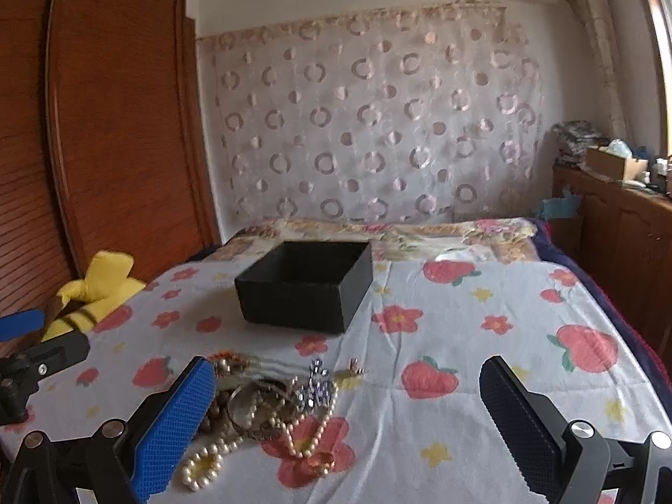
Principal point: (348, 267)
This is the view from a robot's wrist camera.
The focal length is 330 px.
xyz of the yellow plush toy relative to the camera, in centimetres, axes x right, y down, z forward.
(-59.8, 4.2, 64.6)
